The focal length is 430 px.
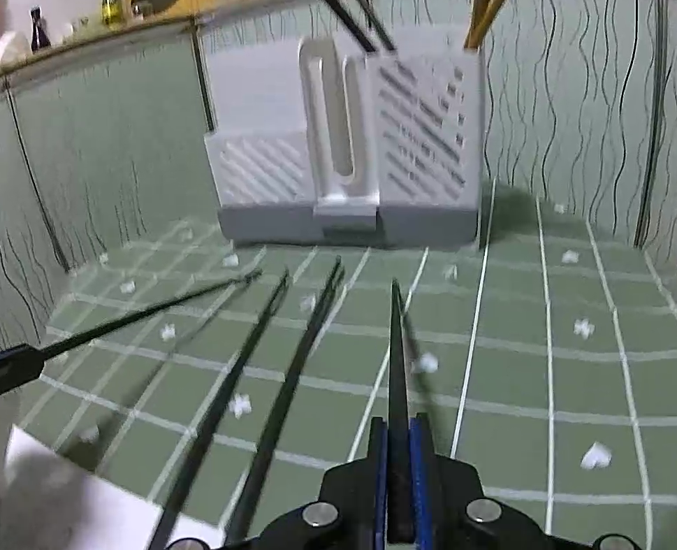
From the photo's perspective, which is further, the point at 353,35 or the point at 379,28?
the point at 379,28

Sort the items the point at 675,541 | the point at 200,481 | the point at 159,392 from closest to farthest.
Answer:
the point at 675,541, the point at 200,481, the point at 159,392

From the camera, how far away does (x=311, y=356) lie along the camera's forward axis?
0.259 m

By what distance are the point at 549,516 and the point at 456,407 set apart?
76 millimetres

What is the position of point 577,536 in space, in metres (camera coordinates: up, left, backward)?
(-0.108, -0.098, -0.134)

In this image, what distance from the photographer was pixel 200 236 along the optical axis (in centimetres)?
45.1

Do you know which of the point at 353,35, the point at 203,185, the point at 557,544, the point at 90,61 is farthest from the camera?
the point at 203,185

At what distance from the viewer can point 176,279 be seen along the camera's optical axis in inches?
14.85

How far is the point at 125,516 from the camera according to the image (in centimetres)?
17.7

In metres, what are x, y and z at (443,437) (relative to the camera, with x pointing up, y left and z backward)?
(-0.079, -0.051, -0.194)

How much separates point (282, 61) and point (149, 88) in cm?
63.6

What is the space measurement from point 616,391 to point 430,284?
5.97 inches

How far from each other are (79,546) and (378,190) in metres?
0.324

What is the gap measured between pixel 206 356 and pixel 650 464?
0.270 metres

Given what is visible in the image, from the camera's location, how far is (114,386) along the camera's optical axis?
265 millimetres

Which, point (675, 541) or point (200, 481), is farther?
point (200, 481)

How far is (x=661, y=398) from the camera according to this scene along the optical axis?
0.590 ft

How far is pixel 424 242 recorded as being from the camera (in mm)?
346

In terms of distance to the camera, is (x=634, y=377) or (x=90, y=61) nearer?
(x=634, y=377)

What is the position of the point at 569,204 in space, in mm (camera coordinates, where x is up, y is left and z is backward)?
(118, -349, -589)

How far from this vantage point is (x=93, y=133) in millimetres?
714

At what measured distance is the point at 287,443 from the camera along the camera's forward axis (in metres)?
0.206

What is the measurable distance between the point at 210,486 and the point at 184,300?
0.603 feet
